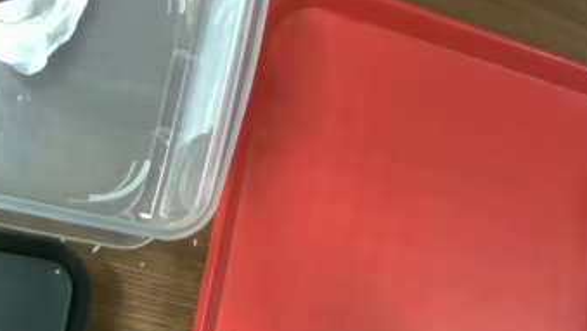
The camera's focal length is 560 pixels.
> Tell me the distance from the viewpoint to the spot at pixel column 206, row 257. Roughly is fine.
The distance between the lens and the spot at pixel column 206, row 257 is 31cm.
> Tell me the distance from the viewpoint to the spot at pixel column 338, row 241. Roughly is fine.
The distance between the lens and the spot at pixel column 338, row 241 is 34cm.
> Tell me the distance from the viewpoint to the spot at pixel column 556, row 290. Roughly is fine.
The distance between the lens and the spot at pixel column 556, row 290 is 39cm.
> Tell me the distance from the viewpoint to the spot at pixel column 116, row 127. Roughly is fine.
The distance between the lens and the spot at pixel column 116, row 127 is 30cm.
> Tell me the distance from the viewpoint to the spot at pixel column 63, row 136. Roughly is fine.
The distance between the lens and the spot at pixel column 63, row 136 is 29cm.
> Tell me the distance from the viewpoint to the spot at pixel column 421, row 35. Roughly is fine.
The distance between the lens and the spot at pixel column 421, row 35 is 38cm.
